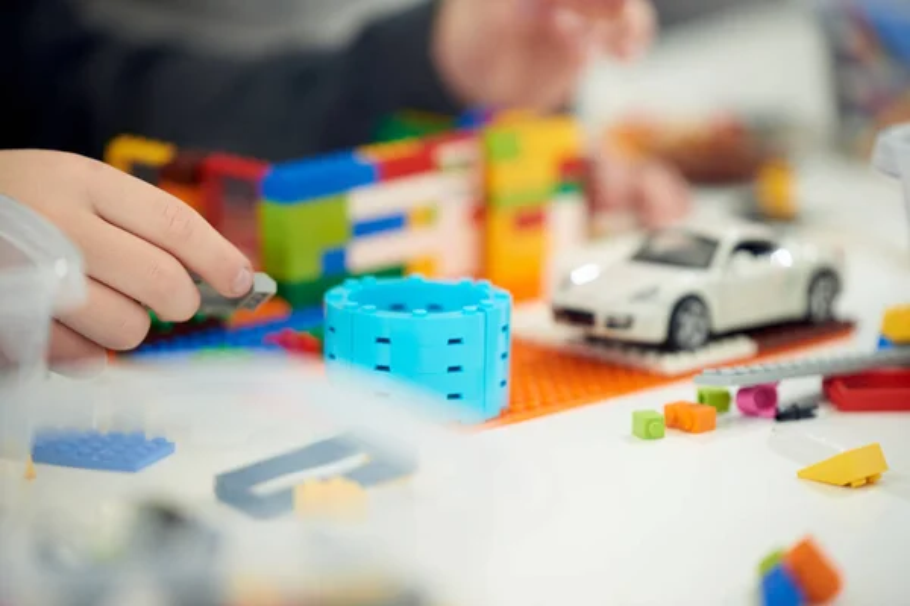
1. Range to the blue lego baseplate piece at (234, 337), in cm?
71.6 cm
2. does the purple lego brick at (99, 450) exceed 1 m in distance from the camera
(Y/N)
N
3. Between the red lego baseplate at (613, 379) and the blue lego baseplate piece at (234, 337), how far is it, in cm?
14.7 cm
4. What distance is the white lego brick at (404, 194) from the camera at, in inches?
30.4 in
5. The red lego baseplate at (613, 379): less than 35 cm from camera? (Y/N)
N
